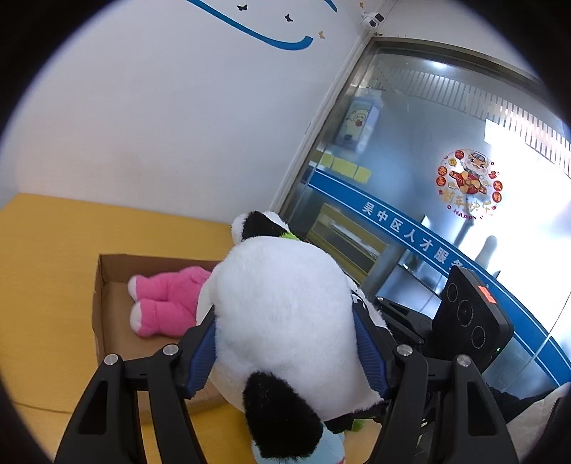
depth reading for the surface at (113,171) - 62cm
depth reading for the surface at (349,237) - 102cm
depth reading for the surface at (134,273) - 42cm
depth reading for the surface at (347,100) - 101cm
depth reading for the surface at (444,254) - 69cm
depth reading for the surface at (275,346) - 9cm
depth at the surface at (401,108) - 81cm
